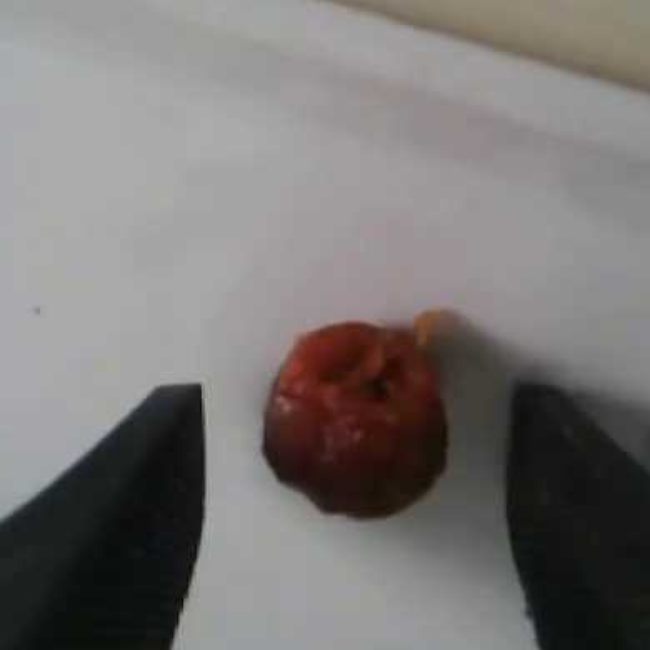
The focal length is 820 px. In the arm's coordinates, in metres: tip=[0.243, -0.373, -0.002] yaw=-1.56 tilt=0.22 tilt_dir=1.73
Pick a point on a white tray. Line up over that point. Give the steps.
White tray: at (120, 165)
Where the gripper would land: (367, 445)
Gap right in the picture ≈ -0.040 m
Gap up in the picture ≈ 0.037 m
Picture right, in the arm's axes = (cos(yaw), sin(yaw)) = (cos(-1.56), sin(-1.56)) = (0.011, -1.000)
Picture up, in the arm's axes = (-sin(yaw), cos(yaw)) = (1.000, 0.011)
Move = gap right × picture right + gap up × picture up = -0.040 × (0.011, -1.000) + 0.037 × (1.000, 0.011) = (0.037, 0.040) m
Goal = tip + move = (0.243, -0.373) + (0.037, 0.040) = (0.280, -0.333) m
Distance to move = √(0.037² + 0.040²) = 0.054 m
Lined up before the move (within 0.02 m)? 0.054 ≥ 0.02, so no
